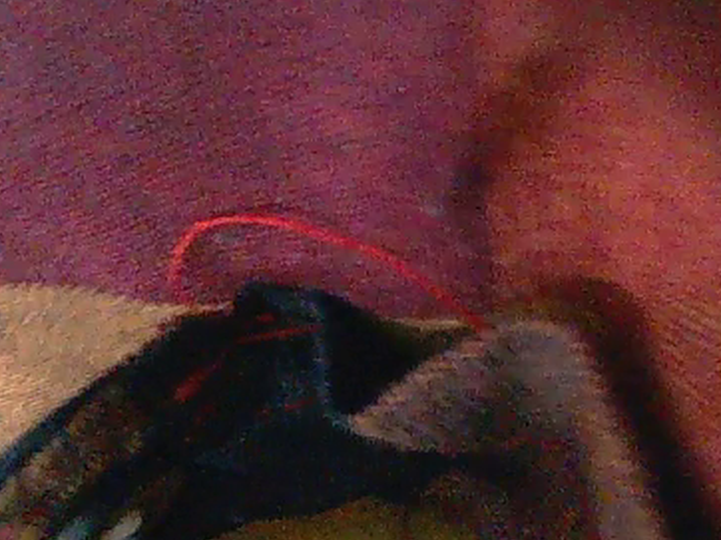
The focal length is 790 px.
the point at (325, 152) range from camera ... 7.7 centimetres
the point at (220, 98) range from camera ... 7.9 centimetres
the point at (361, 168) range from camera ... 7.7 centimetres
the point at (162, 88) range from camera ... 8.0 centimetres
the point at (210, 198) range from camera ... 8.3 centimetres
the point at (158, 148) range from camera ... 8.2 centimetres
